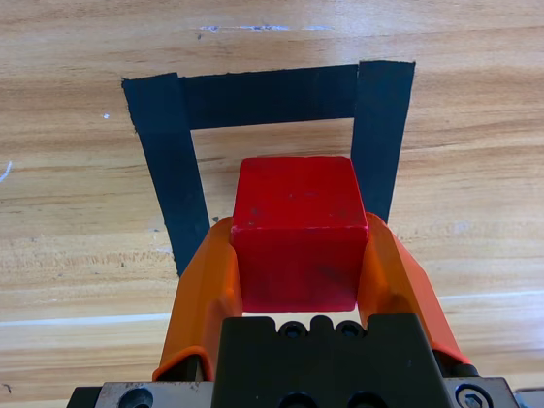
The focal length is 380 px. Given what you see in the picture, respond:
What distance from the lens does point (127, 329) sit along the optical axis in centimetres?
22.0

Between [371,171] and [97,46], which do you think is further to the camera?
[371,171]

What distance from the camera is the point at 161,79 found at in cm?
13.3

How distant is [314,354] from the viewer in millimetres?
67

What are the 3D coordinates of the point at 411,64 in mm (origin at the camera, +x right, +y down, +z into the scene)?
(49, -49, 133)

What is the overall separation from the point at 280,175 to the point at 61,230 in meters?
0.11

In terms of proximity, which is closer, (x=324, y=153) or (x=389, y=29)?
(x=389, y=29)

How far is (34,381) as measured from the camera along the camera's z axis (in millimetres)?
252

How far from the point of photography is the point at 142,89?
0.14m

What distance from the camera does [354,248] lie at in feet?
0.37

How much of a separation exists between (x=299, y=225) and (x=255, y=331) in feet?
0.15

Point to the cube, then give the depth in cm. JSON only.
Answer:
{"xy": [301, 233], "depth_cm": 11.1}

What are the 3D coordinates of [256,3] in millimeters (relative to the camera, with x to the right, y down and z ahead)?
(-5, -63, 120)

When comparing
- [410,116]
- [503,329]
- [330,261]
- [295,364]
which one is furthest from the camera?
[503,329]

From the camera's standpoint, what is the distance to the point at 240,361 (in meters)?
0.07

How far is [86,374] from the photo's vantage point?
248 millimetres

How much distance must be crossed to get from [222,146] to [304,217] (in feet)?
0.17

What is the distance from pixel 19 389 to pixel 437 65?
316 mm
